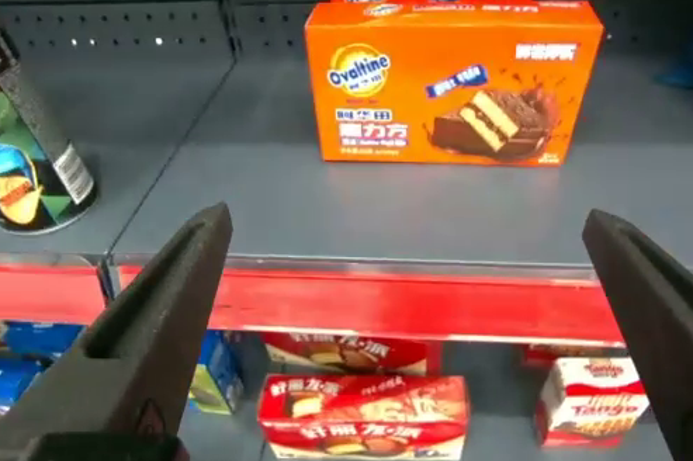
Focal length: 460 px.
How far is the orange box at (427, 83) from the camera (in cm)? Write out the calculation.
Real size: about 18.9 cm
Opposite edges: (312, 83), (586, 83)
Size in the image = 586 - 312 = 274 px
Depth = focal length * real size / size in the image = 460 * 18.9 / 274 = 31.7 cm
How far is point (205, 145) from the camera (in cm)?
38.5
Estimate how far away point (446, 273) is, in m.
0.283
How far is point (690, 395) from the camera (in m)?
0.082
